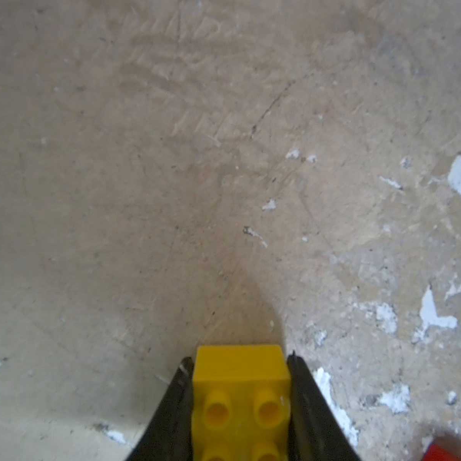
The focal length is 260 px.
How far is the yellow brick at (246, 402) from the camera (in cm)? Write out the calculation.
Physical size: about 2.8 cm
Edge pixels: (194, 402), (289, 402)
Apparent size = 289 - 194 = 95 px
Depth = focal length * physical size / apparent size = 260 * 2.8 / 95 = 7.7 cm
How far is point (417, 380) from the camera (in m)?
0.112
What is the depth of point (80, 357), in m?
0.094
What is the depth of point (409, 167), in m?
0.103
